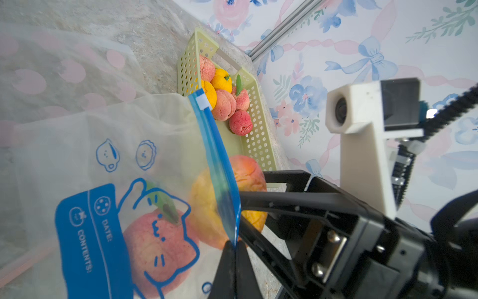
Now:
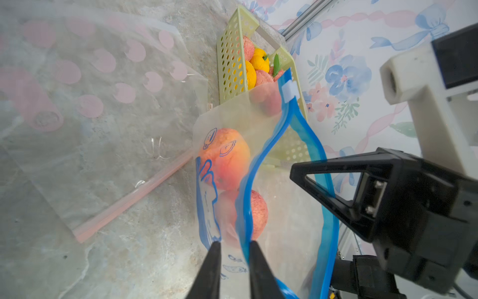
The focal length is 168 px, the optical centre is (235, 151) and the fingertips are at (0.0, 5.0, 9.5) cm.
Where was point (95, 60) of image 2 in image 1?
[17, 81]
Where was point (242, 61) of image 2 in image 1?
[198, 82]
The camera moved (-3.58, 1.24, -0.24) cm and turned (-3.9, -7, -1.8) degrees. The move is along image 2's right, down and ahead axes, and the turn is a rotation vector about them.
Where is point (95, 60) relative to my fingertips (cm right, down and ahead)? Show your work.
In image 1: (17, 81)
Lens distortion: small
Corrected for the turn = (17, 81) rotated by (3.9, 7, 1.8) degrees = (62, 72)
Disparity in x = 62 − 95 = -33 px
Pixels from centre = 62 − 235 = -173 px
Depth = (focal length × move right − pixels from centre × move ahead) / disparity = (168 × (-3.58) − (-173) × (-0.24)) / (-33) = (-601.44 − 41.52) / (-33) = -642.96 / (-33) = 19.5 cm
Right of the camera ≈ -16.4 cm
Down from the camera ≈ -9.9 cm
Offset = (right, down, depth) − fingertips = (-16.4, -9.9, 19.5) − (0.0, 5.0, 9.5) = (-16.4, -14.9, 10.0) cm
Is that point where the fingertips would close? no
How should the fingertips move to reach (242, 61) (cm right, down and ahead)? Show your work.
In image 1: (198, 82)
Lens distortion: small
Corrected for the turn = (198, 82) rotated by (3.9, 7, 1.8) degrees = (221, 69)
Disparity in x = 221 − 242 = -21 px
Pixels from centre = 221 − 235 = -14 px
Depth = (focal length × move right − pixels from centre × move ahead) / disparity = (168 × (-3.58) − (-14) × (-0.24)) / (-21) = (-601.44 − 3.36) / (-21) = -604.8 / (-21) = 28.8 cm
Right of the camera ≈ 1.1 cm
Down from the camera ≈ -14.5 cm
Offset = (right, down, depth) − fingertips = (1.1, -14.5, 28.8) − (0.0, 5.0, 9.5) = (1.1, -19.5, 19.3) cm
Is that point where the fingertips would close? no
